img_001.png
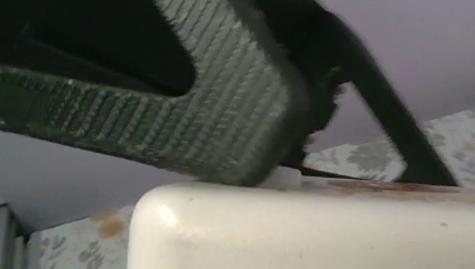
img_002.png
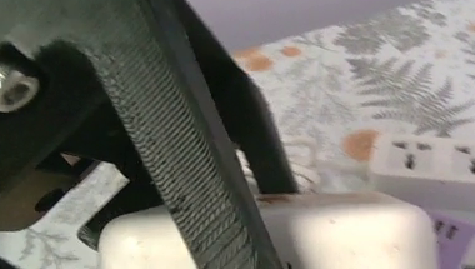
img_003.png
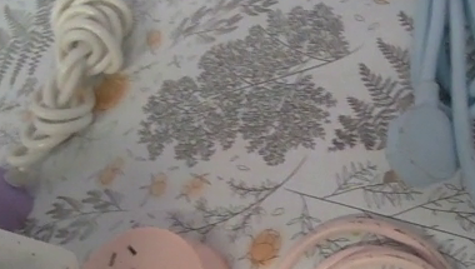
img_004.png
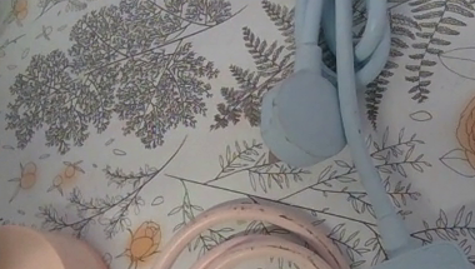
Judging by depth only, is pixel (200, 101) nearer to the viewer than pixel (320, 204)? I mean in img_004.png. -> no
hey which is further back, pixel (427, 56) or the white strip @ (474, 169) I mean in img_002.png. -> pixel (427, 56)
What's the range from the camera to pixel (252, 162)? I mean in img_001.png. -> ~2.8 inches
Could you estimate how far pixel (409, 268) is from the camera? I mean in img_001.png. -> ~2.3 inches
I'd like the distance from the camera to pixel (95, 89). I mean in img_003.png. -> ~16.7 inches
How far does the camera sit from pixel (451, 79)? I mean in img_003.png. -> ~9.7 inches
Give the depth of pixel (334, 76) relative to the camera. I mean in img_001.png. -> ~6.9 inches
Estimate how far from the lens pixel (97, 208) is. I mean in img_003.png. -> ~14.7 inches
